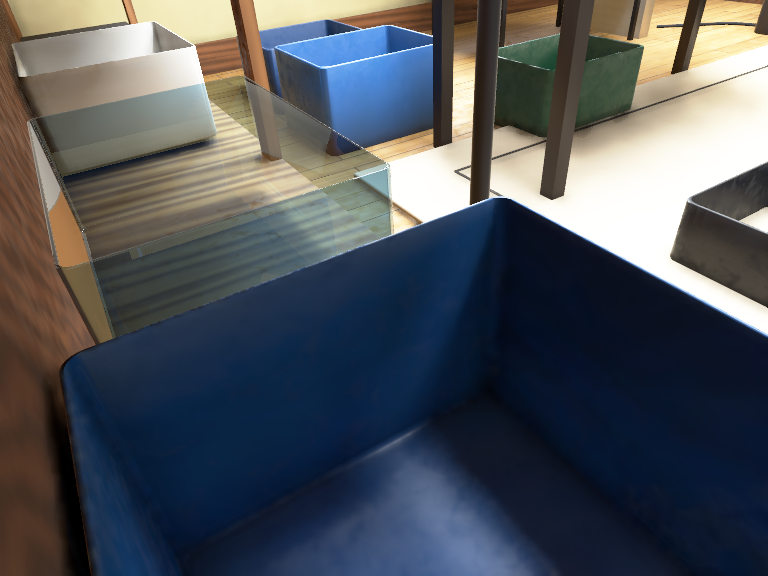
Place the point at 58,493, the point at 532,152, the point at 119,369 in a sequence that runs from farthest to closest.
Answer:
1. the point at 532,152
2. the point at 119,369
3. the point at 58,493

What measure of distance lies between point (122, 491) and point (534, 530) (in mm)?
356

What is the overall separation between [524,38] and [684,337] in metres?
3.402

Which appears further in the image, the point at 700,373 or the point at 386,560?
the point at 386,560

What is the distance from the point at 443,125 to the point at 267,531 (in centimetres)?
167.2

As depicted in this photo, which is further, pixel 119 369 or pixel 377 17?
pixel 377 17

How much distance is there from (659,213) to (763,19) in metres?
2.431

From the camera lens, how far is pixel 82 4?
265.2 cm

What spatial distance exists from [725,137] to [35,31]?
3082mm

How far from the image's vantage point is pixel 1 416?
237 mm

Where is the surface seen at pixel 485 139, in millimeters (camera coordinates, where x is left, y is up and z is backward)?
(-234, 342, -1228)

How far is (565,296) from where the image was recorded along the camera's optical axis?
1.527ft

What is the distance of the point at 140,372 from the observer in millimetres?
380

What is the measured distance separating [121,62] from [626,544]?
1316 millimetres

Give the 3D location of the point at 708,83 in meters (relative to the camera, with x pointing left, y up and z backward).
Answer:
(-1.429, 0.901, -2.349)

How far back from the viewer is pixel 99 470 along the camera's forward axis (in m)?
0.316

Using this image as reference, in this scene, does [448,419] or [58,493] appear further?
[448,419]

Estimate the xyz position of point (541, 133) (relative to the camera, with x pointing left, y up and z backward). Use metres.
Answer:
(-0.581, 0.570, -1.967)

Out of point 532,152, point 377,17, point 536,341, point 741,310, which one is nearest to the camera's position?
point 536,341

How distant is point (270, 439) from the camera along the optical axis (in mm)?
486

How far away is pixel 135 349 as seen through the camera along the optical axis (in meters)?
0.369

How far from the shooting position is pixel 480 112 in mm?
1193

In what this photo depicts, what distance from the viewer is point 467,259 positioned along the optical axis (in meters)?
0.508
